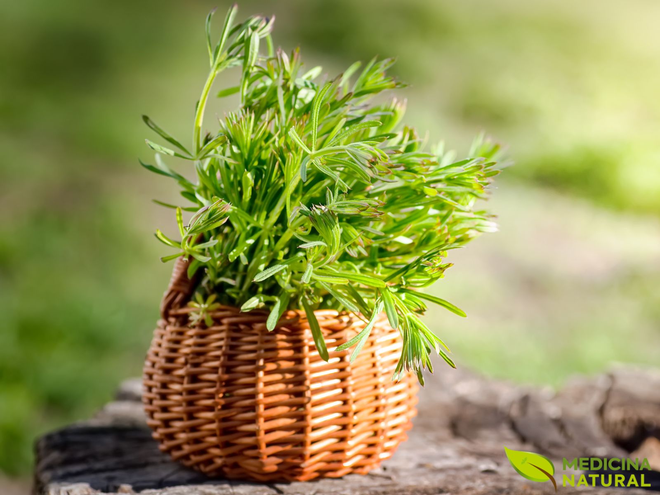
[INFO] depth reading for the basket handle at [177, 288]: 0.451 meters
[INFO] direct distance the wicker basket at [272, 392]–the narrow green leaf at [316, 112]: 0.137 meters
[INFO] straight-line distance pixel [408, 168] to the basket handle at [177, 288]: 0.131 meters
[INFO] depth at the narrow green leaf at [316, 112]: 0.392 meters
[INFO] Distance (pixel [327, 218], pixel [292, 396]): 0.100 meters
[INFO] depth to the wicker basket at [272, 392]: 0.432 meters
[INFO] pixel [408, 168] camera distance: 0.432 meters
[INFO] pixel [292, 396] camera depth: 0.435 meters
